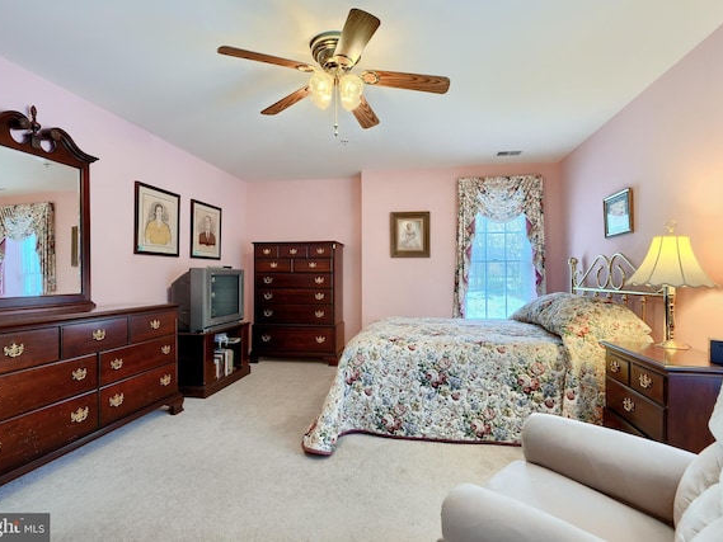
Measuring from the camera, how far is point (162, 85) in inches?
98.1

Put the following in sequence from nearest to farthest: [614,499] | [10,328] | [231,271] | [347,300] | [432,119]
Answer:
[614,499] < [10,328] < [432,119] < [231,271] < [347,300]

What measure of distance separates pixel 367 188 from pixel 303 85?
7.22 ft

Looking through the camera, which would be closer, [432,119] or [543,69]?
[543,69]

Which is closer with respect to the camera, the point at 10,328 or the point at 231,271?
the point at 10,328

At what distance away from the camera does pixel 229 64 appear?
222cm

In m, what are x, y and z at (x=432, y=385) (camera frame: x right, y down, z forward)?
(0.51, 0.81, 2.43)

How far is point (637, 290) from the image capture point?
2610mm

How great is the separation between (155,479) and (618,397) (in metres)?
2.71

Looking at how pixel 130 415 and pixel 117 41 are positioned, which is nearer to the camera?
pixel 117 41

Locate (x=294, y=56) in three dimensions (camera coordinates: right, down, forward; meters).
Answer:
(-0.41, -1.33, 2.14)

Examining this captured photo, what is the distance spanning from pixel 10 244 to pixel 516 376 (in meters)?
3.42

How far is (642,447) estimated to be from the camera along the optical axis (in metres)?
1.12

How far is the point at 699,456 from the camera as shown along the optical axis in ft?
3.18

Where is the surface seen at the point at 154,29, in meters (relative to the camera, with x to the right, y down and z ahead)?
(-1.14, -1.33, 1.92)

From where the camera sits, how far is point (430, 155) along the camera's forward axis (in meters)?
3.97

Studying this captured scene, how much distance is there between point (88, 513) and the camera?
1.73 m

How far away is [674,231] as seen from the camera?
2189 mm

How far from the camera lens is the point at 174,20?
185 centimetres

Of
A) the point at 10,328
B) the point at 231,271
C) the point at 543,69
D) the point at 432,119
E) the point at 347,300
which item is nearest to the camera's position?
the point at 10,328

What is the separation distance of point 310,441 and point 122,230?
2471 mm

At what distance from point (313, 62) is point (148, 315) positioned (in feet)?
7.24

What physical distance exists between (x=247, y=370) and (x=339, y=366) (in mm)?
1986
